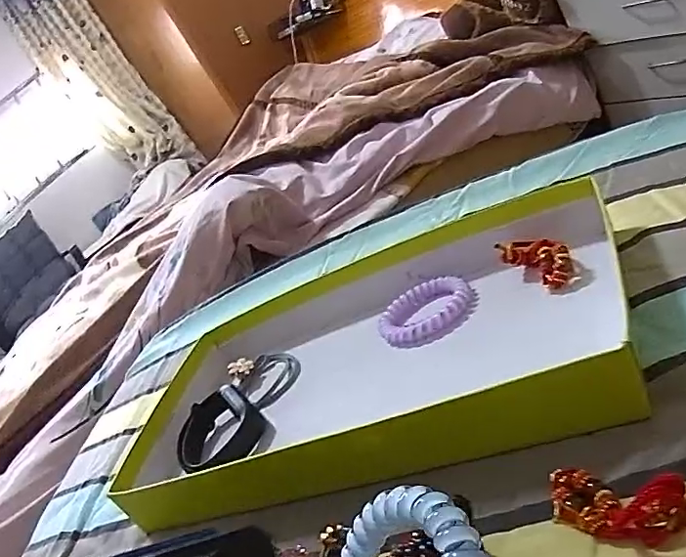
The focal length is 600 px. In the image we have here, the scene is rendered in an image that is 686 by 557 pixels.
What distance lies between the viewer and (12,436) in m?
0.845

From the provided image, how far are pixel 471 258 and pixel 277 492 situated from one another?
0.168 meters

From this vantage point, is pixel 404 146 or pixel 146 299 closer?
pixel 146 299

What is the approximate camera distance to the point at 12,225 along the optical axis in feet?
8.663

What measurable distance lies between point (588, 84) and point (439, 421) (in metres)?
1.166

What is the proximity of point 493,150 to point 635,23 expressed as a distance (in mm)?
406

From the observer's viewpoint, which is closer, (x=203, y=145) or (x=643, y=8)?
(x=643, y=8)

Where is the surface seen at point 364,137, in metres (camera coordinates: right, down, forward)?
(0.032, -0.261, 1.090)

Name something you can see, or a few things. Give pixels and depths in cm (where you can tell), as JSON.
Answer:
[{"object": "white nightstand", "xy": [674, 26], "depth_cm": 97.5}, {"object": "pink quilt", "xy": [313, 173], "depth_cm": 104.6}, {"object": "light blue spiral hair tie", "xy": [415, 554]}, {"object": "box", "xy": [371, 456], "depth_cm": 22.7}]

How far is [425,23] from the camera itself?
1.785 meters

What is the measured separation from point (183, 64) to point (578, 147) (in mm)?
2418

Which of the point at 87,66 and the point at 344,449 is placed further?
the point at 87,66

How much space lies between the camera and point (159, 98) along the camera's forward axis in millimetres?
2876

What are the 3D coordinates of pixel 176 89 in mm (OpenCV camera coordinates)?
(-806, -924, 2704)

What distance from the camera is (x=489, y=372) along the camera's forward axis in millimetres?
257

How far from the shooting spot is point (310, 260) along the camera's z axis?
506mm

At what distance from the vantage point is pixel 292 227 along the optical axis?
97.9 cm

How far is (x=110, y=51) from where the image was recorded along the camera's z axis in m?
2.753
